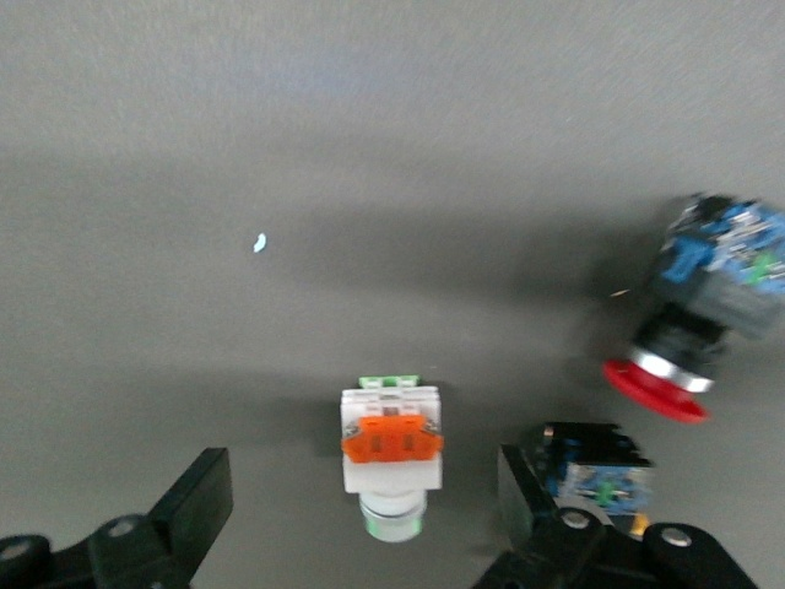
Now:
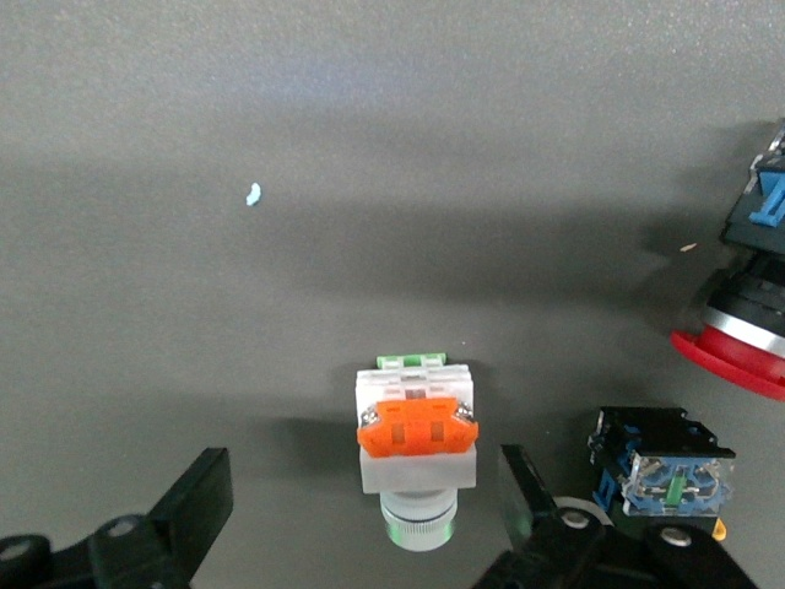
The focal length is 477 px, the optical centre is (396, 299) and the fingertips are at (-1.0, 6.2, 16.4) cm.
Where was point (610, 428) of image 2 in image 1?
[554, 441]
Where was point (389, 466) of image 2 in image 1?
[368, 471]
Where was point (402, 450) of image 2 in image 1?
[379, 458]
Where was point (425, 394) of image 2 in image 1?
[399, 411]
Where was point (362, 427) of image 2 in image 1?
[346, 438]
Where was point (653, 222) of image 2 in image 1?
[593, 266]
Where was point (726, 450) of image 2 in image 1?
[647, 461]
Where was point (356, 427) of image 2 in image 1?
[341, 436]
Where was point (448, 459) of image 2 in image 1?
[417, 465]
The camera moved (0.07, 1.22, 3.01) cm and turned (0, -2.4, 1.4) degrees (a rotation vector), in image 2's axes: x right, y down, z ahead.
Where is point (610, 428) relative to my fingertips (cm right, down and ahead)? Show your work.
Same point in image 1: (554, 441)
Lens distortion: small
Without the rotation = (554, 441) rotated by (0, 2.4, -1.4) degrees = (580, 439)
Parallax in x = 580 - 610 = -30 px
Pixels from centre = 580 - 396 = 184 px
Depth = (focal length * move right - pixels from centre * move ahead) / parallax = (477 * 0.07 - 184 * 3.01) / (-30) = (33.39 - 553.84) / (-30) = -520.45 / (-30) = 17.3 cm
Right of the camera = (x - centre x) * depth / focal length = (610 - 396) * 17.3 / 477 = 7.8 cm
Down from the camera = (y - centre y) * depth / focal length = (428 - 299) * 17.3 / 477 = 4.7 cm
Offset = (right, down, depth) - fingertips = (7.8, 4.7, 17.3) - (-1.0, 6.2, 16.4) = (8.8, -1.5, 0.9) cm
Would closing now pinch that exact spot? no
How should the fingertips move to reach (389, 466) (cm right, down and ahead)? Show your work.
Same point in image 1: (368, 471)
Lens distortion: small
Without the rotation = (368, 471) rotated by (0, 2.4, -1.4) degrees = (392, 471)
Parallax in y = 471 - 466 = 5 px, too small to triangulate
Depth ≈ 14.9 cm
Right of the camera = (x - centre x) * depth / focal length = (389 - 396) * 14.9 / 477 = -0.2 cm
Down from the camera = (y - centre y) * depth / focal length = (466 - 299) * 14.9 / 477 = 5.2 cm
Offset = (right, down, depth) - fingertips = (-0.2, 5.2, 14.9) - (-1.0, 6.2, 16.4) = (0.8, -1.0, -1.5) cm
Would closing now pinch that exact spot? maybe
